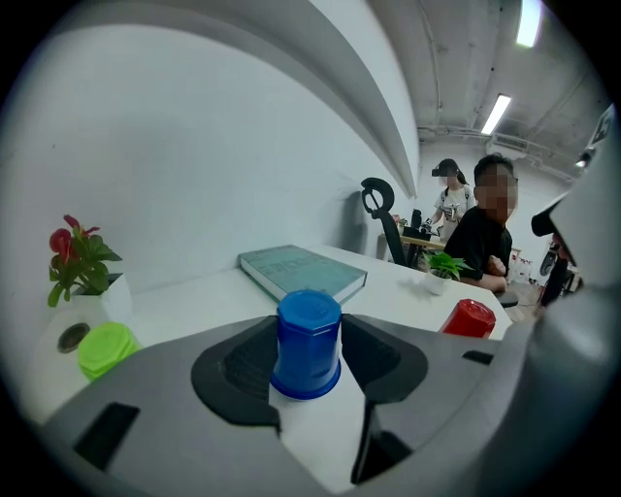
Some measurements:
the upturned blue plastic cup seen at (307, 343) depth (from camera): 8.2 centimetres.
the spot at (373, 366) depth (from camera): 6.2 centimetres.
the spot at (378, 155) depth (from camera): 93.5 centimetres.
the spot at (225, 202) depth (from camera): 28.8 centimetres.
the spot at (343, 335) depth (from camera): 9.0 centimetres.
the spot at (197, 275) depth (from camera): 26.8 centimetres.
